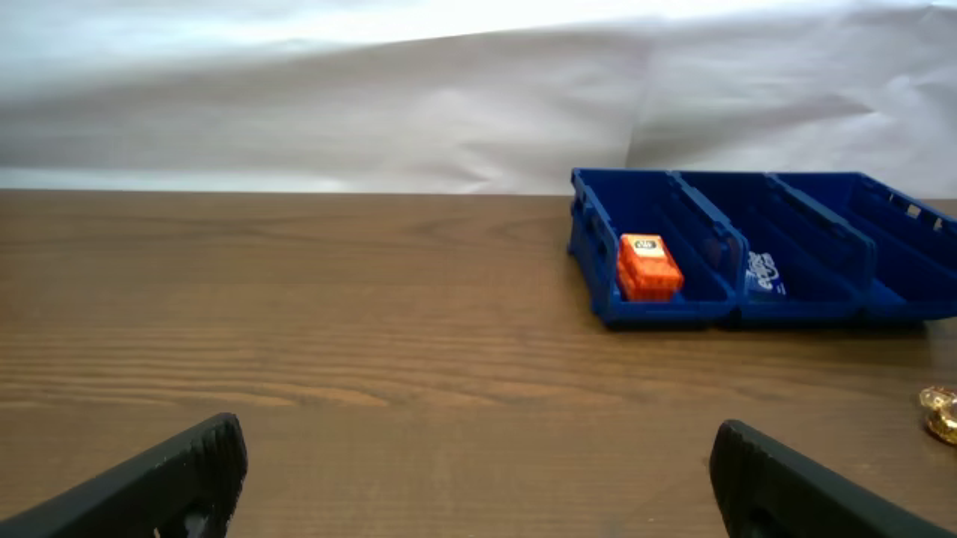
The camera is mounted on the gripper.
[request] Forward gap along the gripper's axis between gripper tips and the blue packet at (763, 272)?
[reply] 336 millimetres
[request] Which side of the fingers is the blue packet at (763, 272) on, and how far over?
[reply] right: 247 millimetres
